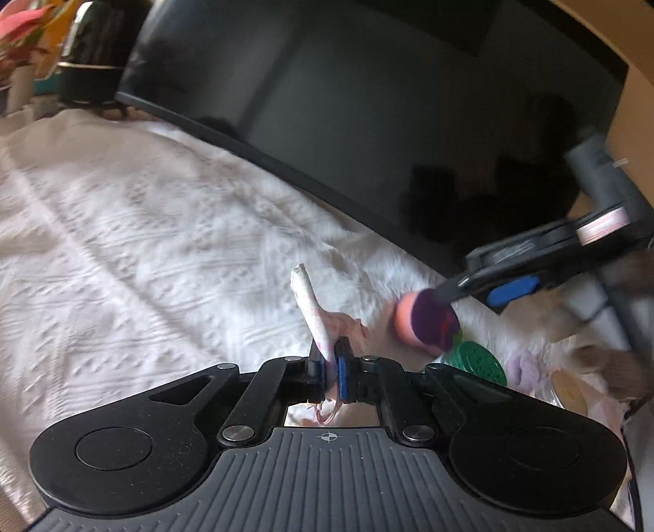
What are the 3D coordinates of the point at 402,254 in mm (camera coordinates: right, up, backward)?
(103, 22, -426)

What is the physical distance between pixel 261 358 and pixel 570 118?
16.16 inches

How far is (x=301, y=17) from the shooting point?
0.288 meters

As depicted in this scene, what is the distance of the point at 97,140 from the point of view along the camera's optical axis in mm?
295

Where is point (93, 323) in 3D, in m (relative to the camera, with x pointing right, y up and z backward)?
(-0.191, -0.043, -0.190)

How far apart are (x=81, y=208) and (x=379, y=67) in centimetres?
37.0

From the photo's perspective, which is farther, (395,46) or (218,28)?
(218,28)

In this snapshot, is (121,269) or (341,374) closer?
(341,374)

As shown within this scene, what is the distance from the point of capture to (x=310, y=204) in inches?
15.47

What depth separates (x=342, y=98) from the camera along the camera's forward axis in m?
0.317

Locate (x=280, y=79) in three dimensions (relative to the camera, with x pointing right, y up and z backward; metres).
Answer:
(-0.061, 0.240, -0.328)

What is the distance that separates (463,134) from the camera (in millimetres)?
289

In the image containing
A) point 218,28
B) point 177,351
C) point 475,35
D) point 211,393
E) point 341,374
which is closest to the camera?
point 211,393

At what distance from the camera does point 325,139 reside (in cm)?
34.2

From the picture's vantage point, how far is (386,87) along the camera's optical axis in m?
0.298

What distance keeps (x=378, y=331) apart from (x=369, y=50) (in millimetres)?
314

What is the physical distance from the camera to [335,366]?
0.366ft

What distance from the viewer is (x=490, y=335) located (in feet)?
1.288

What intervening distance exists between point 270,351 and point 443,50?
35.8 centimetres

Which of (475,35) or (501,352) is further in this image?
(501,352)

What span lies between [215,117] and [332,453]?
43.7 cm

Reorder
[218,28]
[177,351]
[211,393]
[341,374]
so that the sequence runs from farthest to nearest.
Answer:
1. [218,28]
2. [177,351]
3. [341,374]
4. [211,393]

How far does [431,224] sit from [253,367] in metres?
0.244
